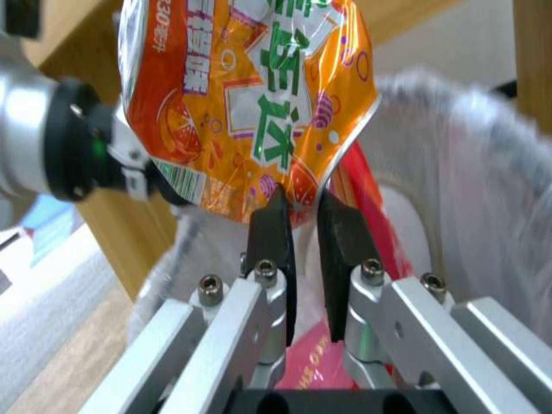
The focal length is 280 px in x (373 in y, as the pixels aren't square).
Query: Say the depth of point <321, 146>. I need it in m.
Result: ~0.12m
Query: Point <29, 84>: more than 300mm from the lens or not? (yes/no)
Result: no
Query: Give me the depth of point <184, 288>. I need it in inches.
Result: ~8in
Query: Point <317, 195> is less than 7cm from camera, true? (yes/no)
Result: no
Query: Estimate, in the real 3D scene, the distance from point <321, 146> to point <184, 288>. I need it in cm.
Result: ~13cm
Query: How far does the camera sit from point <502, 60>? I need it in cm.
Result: ~98cm
